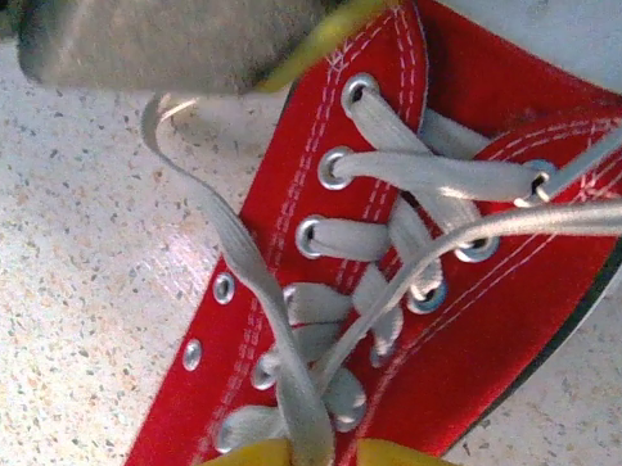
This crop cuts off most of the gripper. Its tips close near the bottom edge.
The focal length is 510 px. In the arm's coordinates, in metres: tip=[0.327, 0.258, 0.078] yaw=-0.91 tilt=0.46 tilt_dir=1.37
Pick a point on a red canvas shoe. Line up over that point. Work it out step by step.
Red canvas shoe: pixel (441, 204)
Spot straight below the gripper: (324, 464)
Error right in the image ≈ 0.019 m
Error up in the image ≈ 0.047 m
Image right, in the arm's axes = (cos(yaw), sin(yaw)) = (cos(-0.91), sin(-0.91)) = (0.614, -0.790)
Image up, in the arm's axes = (-sin(yaw), cos(yaw)) = (0.790, 0.614)
Move = error right * image right + error up * image up = 0.019 * (0.614, -0.790) + 0.047 * (0.790, 0.614) = (0.049, 0.014) m
New position = tip + move = (0.327, 0.258) + (0.049, 0.014) = (0.376, 0.272) m
Length of the move = sqrt(0.049^2 + 0.014^2) = 0.051 m
Lined up before the move (within 0.02 m)? 0.051 >= 0.02, so no
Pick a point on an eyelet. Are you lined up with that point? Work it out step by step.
Eyelet: pixel (359, 82)
Spot straight below the gripper: (324, 464)
Error right in the image ≈ 0.001 m
Error up in the image ≈ 0.074 m
Image right, in the arm's axes = (cos(yaw), sin(yaw)) = (cos(-0.91), sin(-0.91)) = (0.614, -0.790)
Image up, in the arm's axes = (-sin(yaw), cos(yaw)) = (0.790, 0.614)
Move = error right * image right + error up * image up = 0.001 * (0.614, -0.790) + 0.074 * (0.790, 0.614) = (0.059, 0.045) m
New position = tip + move = (0.327, 0.258) + (0.059, 0.045) = (0.386, 0.303) m
Length of the move = sqrt(0.059^2 + 0.045^2) = 0.074 m
Lined up (within 0.02 m)? 0.074 >= 0.02, so no
